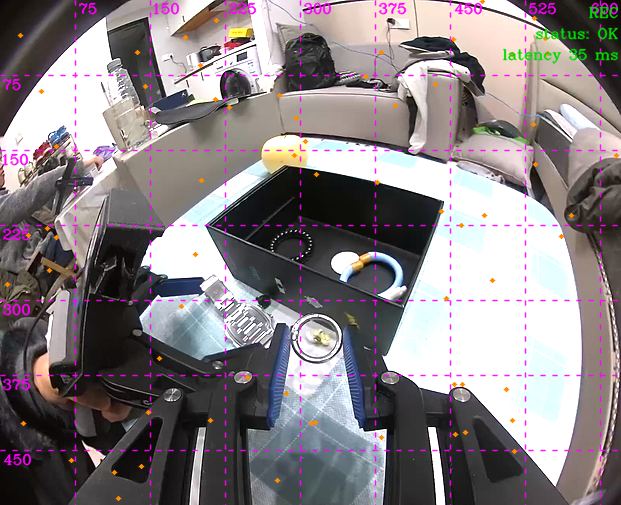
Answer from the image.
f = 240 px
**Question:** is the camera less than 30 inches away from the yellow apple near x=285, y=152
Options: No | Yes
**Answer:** Yes

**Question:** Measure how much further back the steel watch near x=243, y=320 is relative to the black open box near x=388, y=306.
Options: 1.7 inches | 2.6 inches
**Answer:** 2.6 inches

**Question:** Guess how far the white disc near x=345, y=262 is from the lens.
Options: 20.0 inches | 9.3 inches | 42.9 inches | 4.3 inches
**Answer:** 9.3 inches

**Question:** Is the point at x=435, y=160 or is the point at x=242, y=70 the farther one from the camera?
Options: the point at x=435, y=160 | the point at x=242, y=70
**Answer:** the point at x=242, y=70

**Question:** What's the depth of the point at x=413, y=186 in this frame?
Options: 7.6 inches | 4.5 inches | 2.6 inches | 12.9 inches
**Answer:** 12.9 inches

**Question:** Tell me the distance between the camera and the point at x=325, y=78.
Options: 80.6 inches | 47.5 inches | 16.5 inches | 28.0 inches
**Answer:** 47.5 inches

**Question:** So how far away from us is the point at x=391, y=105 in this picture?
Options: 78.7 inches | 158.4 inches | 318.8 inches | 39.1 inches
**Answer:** 39.1 inches

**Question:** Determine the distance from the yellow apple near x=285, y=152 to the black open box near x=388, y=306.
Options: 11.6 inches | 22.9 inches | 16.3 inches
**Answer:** 11.6 inches

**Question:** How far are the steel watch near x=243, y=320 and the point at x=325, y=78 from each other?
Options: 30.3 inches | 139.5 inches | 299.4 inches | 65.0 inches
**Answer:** 65.0 inches

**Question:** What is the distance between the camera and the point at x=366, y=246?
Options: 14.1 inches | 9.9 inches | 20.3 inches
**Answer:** 9.9 inches

